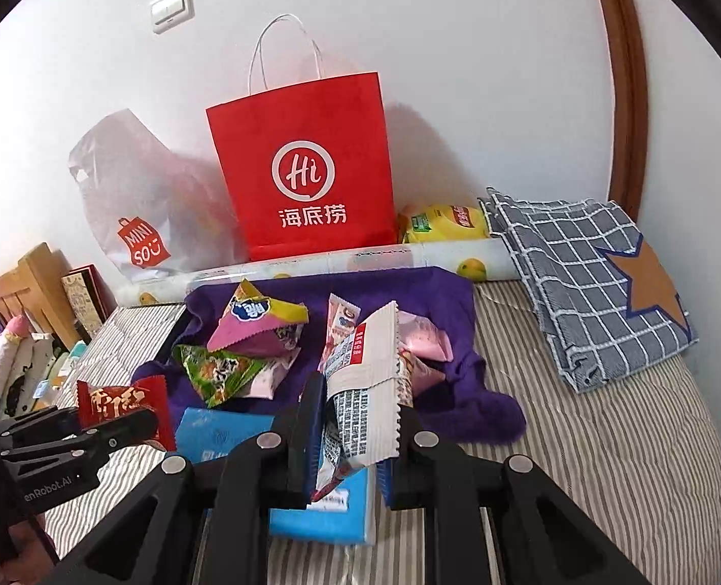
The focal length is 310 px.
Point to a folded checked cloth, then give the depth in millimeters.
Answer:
[584,273], 329 millimeters

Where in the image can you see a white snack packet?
(368, 380)

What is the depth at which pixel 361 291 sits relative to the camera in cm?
38.7

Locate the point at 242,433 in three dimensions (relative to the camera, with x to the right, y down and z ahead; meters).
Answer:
(-0.082, 0.099, 0.193)

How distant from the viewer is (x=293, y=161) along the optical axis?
1.219 ft

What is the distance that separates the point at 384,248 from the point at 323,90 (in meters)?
0.216

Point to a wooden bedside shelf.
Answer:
(36, 273)

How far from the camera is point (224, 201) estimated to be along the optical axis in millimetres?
471

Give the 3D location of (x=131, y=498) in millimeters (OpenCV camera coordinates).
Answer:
(-53, 48, 46)

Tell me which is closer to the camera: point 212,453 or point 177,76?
point 212,453

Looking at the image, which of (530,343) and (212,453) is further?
(530,343)

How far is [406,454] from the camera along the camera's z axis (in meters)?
0.076

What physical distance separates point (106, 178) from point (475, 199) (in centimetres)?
59.0

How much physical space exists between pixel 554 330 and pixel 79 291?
1047 millimetres

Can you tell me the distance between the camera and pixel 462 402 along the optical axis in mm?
223

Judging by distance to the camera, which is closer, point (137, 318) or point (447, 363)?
point (447, 363)

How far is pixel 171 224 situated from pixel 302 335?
258 mm

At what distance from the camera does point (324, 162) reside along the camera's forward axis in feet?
1.211

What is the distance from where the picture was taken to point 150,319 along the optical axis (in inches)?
16.59

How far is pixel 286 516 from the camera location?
0.478ft
